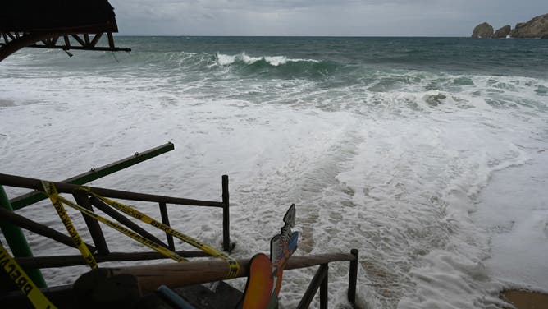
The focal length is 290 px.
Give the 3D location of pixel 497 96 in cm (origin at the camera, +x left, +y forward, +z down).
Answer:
(-1240, 1633, -321)

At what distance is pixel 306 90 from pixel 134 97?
32.0 feet

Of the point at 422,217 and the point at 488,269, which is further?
the point at 422,217

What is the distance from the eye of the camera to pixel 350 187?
6824mm

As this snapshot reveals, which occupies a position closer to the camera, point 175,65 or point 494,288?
point 494,288

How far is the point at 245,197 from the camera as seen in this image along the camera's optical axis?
21.2 ft

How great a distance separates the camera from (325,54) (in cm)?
4244

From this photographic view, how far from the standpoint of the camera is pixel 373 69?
2562cm

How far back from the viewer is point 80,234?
17.0 ft

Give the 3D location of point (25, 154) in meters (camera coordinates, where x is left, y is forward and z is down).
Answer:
(6.77, 8.03, 0.01)

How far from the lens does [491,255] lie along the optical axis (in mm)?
4785

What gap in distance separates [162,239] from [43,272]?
165 cm

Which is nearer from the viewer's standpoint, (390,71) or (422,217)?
(422,217)

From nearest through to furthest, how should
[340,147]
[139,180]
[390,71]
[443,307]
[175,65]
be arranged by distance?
[443,307]
[139,180]
[340,147]
[390,71]
[175,65]

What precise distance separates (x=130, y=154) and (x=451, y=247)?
7.98 meters

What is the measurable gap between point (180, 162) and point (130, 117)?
16.2 feet

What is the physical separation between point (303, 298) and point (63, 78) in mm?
24076

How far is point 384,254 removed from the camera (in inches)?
190

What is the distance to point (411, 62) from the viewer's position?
3312cm

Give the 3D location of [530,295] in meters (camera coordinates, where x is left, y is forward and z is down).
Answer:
(-3.50, 4.02, 1.92)

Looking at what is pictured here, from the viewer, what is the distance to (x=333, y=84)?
20734 mm

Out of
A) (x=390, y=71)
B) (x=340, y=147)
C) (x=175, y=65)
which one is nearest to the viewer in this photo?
(x=340, y=147)

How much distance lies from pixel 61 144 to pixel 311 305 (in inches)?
345
